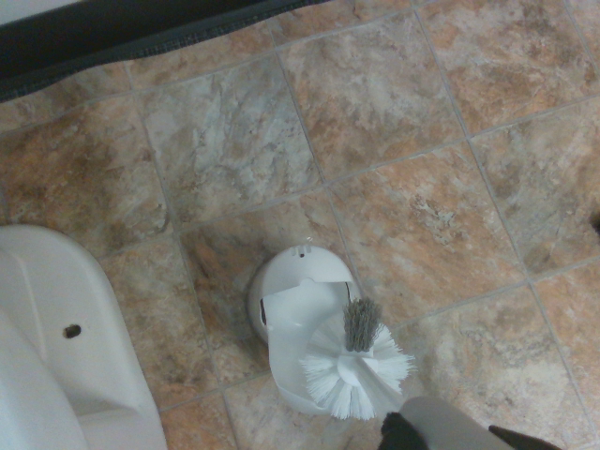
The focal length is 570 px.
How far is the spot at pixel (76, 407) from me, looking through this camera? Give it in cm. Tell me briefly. 65.0 cm.
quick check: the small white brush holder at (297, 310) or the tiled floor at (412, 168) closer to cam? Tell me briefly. Looks like the small white brush holder.
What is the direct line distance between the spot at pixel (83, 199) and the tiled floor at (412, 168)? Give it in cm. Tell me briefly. 42.7 cm or so.
